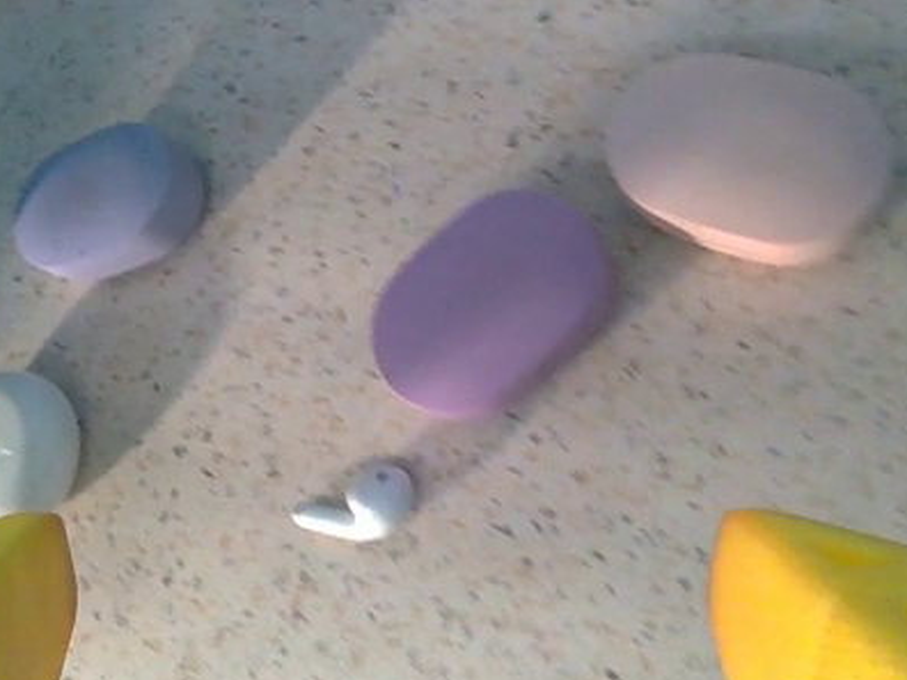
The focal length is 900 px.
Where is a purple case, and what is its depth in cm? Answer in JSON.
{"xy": [493, 298], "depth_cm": 20.4}
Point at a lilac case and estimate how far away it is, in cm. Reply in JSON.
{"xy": [111, 200], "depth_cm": 26.0}
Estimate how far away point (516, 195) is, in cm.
20.9
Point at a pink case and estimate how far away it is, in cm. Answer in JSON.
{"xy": [750, 156], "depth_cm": 19.0}
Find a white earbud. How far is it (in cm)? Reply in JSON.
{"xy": [356, 500], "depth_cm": 21.8}
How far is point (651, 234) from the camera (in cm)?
21.9
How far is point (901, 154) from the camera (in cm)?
20.1
